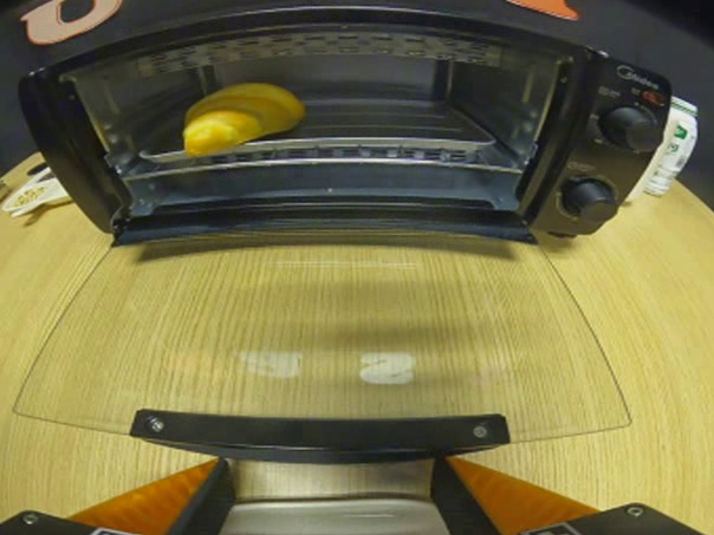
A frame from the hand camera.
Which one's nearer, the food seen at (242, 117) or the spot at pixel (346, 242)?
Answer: The food seen at (242, 117)
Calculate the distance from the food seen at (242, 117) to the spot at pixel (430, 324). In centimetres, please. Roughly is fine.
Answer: Around 19 cm
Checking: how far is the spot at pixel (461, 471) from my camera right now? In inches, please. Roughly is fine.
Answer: Around 5 in
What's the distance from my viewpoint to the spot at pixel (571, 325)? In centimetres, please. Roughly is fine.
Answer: Around 22 cm
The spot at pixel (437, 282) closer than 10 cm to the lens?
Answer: No
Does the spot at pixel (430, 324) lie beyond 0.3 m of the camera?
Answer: No
